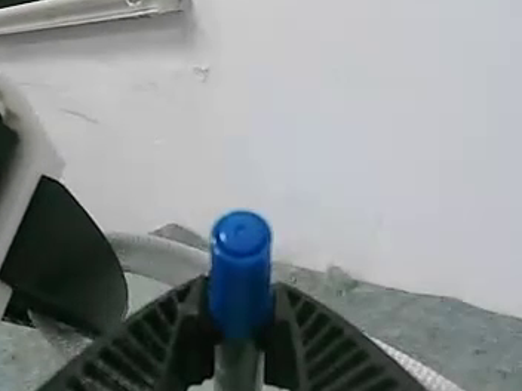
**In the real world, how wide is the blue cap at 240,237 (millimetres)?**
Around 11 millimetres across.

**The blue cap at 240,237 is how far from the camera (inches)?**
I'd say 4.5 inches.

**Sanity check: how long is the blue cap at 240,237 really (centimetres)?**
Around 2.3 centimetres, longest side.

